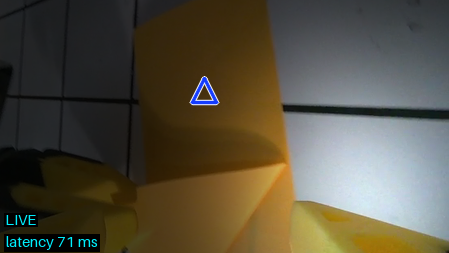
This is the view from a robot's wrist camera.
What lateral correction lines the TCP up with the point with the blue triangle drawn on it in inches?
Something like 0.3 inches to the right.
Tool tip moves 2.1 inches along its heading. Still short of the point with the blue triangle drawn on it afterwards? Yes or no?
Yes
